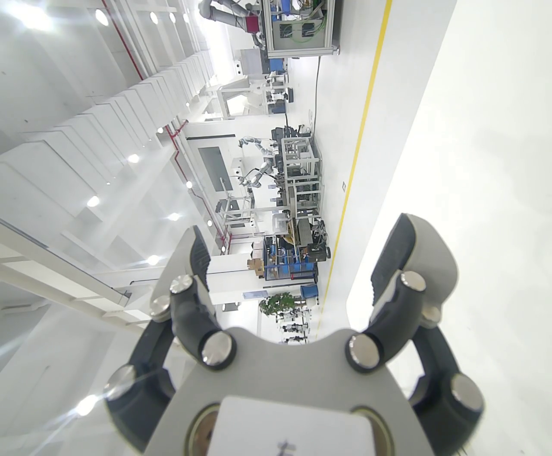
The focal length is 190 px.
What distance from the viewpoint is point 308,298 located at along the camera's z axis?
580.2cm

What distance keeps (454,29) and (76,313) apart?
646.5cm

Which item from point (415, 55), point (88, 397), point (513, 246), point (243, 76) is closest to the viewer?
point (513, 246)

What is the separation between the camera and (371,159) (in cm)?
193.9

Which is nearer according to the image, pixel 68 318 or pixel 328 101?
pixel 328 101

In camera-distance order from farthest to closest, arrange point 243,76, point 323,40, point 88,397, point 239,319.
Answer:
point 239,319, point 243,76, point 88,397, point 323,40

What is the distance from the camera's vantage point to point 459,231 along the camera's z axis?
25.0 cm

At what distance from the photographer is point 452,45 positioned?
9.19 inches

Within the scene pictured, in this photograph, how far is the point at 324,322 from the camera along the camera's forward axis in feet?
16.847

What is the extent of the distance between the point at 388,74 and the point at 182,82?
5.971 metres

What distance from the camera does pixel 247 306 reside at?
283.90 inches

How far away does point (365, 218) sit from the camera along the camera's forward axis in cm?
219.4

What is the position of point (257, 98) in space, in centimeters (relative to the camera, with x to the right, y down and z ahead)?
(-116.7, -376.3, 628.1)

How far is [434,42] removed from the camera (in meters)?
1.080

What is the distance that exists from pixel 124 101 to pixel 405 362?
18.362 ft

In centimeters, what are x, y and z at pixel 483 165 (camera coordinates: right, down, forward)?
(21.0, -5.3, 21.2)

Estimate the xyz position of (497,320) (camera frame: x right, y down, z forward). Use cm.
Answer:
(22.6, 11.8, 21.2)

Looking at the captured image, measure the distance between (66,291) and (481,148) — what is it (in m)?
6.176

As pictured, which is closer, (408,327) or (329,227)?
(408,327)

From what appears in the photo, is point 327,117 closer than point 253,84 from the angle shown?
Yes

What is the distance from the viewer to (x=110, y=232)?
408.9 centimetres

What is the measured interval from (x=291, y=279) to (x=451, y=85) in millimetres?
5850

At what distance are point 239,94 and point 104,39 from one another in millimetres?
3134
